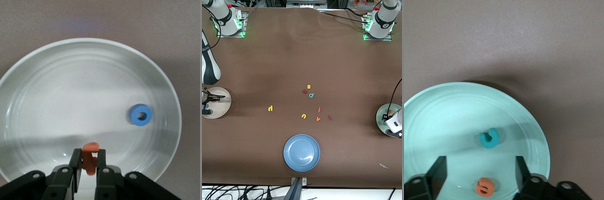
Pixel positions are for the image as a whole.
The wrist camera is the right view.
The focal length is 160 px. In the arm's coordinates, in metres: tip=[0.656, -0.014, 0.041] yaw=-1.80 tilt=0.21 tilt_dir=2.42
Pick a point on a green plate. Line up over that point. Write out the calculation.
Green plate: pixel (411, 125)
Going straight down, the gripper lands at: (485, 144)
Offset right in the picture: about -0.093 m
Offset up in the picture: about 0.024 m
Picture right, in the arm's axes = (cos(yaw), sin(yaw)) = (cos(-1.80), sin(-1.80)) = (-0.227, -0.974)
Picture up, in the arm's axes = (-sin(yaw), cos(yaw)) = (0.974, -0.227)
Move = offset right * picture right + offset up * picture up = -0.093 * (-0.227, -0.974) + 0.024 * (0.974, -0.227) = (0.044, 0.085) m
Target = tip + move = (0.656, -0.014) + (0.044, 0.085) = (0.700, 0.071) m
Distance to move = sqrt(0.044^2 + 0.085^2) = 0.096 m
Already lined up (within 0.02 m)? 0.096 >= 0.02, so no
